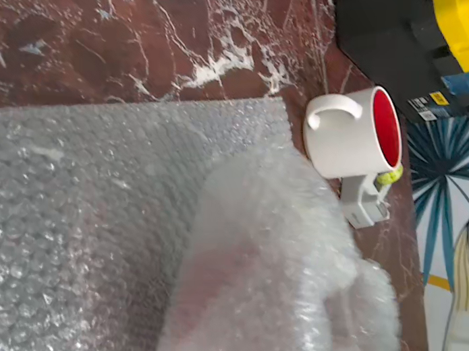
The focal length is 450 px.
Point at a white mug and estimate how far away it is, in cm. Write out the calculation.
Position in the image: (353, 125)
Edge pixels: (345, 94), (359, 175)
Span in pixels = √((359 - 345)² + (175 - 94)²) = 82 px
Actual span ≈ 8.5 cm
Depth = focal length · actual span / span in pixels = 450 · 8.5 / 82 = 46.6 cm
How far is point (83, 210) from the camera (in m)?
0.264
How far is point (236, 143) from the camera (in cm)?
39.8
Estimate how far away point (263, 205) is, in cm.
25.2
